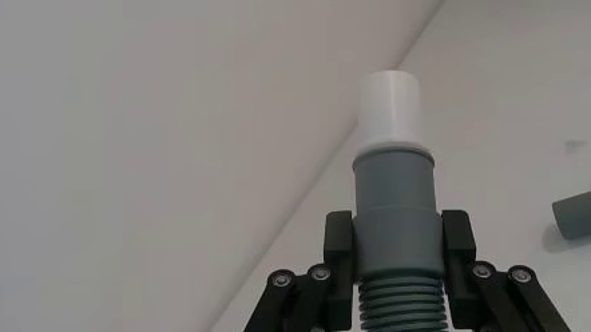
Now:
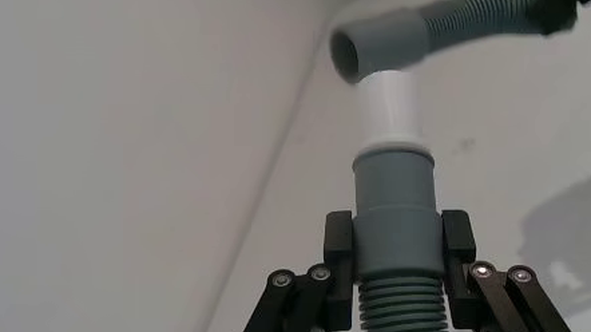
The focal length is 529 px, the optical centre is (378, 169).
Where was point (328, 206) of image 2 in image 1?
hidden
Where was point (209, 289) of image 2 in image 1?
[264, 232]
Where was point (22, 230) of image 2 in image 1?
[96, 125]
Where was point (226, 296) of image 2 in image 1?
[280, 243]
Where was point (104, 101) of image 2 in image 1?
[205, 15]
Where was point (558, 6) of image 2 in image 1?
moved
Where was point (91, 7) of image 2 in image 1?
out of view
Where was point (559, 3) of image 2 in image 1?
moved
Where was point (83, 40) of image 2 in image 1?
out of view
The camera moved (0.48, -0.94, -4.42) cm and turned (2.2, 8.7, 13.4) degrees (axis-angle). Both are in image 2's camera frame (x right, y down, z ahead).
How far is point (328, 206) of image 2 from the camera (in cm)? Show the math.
Match in image 1: hidden, so can't triangulate
Estimated depth ~ 52.9 cm
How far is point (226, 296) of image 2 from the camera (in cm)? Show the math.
Match in image 1: (280, 243)
Lens distortion: small
With the camera's turn undone = (280, 243) rotated by (-2.2, -8.7, -13.4) degrees = (217, 298)
Shift in x = 217 - 226 = -9 px, too small to triangulate
Estimated depth ~ 51.9 cm
